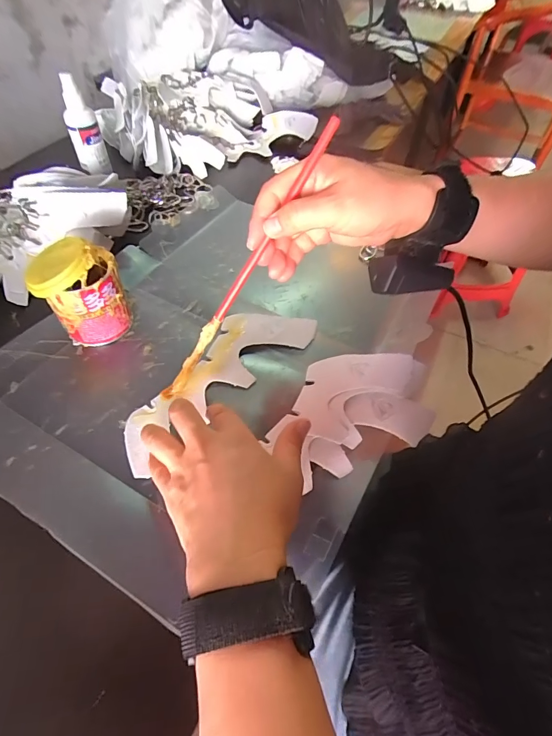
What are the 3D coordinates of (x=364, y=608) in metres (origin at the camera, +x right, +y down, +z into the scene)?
(0.075, 0.204, 0.334)

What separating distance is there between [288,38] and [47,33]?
1.410 feet

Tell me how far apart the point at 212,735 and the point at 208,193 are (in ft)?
1.812

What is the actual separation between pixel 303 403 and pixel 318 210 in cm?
15.8

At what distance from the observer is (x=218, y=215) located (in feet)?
1.728

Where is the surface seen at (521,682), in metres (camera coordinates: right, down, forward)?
(0.095, 0.121, 0.152)

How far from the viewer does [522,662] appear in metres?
0.149

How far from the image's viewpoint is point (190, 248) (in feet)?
1.579

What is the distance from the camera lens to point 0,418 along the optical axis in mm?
335

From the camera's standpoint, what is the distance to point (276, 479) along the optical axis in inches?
9.41

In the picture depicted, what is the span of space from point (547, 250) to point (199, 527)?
0.327 meters

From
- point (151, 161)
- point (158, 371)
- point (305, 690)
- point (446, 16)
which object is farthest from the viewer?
point (446, 16)

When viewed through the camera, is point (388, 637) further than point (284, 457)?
Yes

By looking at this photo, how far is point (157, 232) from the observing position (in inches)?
18.95

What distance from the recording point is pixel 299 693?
15.8cm

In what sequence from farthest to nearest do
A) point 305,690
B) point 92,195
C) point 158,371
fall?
point 92,195, point 158,371, point 305,690

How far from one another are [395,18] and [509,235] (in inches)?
43.73

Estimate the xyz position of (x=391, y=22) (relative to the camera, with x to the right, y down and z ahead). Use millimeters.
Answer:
(303, -904, 1035)

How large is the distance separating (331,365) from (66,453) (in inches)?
9.32

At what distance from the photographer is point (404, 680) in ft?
0.955

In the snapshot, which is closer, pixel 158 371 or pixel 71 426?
pixel 71 426

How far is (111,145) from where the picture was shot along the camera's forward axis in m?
0.617

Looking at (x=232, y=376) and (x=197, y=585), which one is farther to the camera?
(x=232, y=376)
